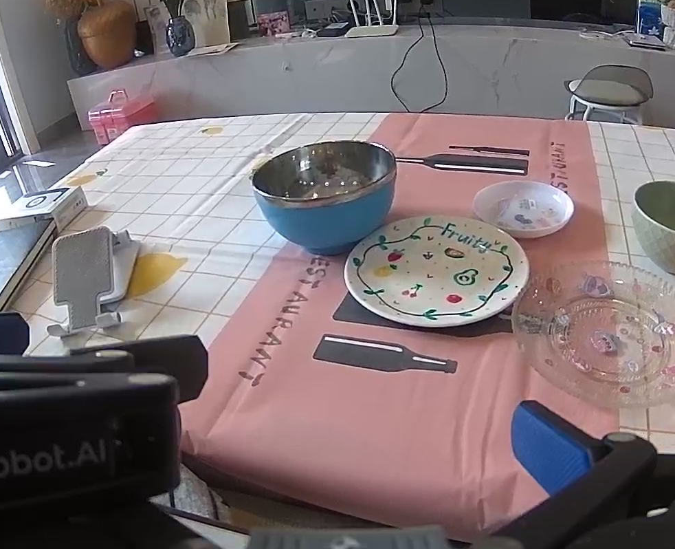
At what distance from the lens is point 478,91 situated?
1.775 meters

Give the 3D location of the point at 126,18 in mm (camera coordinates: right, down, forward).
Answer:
(-1068, -1288, 2211)

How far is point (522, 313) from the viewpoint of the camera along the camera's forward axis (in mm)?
352

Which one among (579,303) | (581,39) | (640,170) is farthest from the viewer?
(581,39)

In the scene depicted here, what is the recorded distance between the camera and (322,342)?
1.233ft

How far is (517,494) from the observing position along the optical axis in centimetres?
25.6

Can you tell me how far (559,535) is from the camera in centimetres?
5.9

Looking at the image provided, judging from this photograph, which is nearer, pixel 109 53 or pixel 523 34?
pixel 523 34

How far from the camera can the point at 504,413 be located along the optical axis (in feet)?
0.988

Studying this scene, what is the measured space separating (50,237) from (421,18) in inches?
70.15

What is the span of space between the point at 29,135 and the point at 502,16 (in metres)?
2.431

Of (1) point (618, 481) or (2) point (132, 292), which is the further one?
(2) point (132, 292)

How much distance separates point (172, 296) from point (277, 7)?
6.724ft

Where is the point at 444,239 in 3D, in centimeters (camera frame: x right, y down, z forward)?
(9.5, -3.1, 45.1)

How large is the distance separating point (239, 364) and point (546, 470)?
291 mm

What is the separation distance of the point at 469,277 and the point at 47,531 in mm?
378

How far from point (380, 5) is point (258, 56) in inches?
21.26

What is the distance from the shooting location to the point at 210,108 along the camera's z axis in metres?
2.179

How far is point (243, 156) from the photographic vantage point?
687mm

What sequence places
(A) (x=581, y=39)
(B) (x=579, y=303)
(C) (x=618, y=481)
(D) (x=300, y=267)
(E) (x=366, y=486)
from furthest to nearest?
(A) (x=581, y=39)
(D) (x=300, y=267)
(B) (x=579, y=303)
(E) (x=366, y=486)
(C) (x=618, y=481)

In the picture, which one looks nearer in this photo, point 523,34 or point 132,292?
point 132,292

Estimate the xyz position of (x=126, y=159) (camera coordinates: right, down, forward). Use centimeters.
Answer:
(-33.8, -18.4, 76.6)

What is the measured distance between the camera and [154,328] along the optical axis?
417 mm
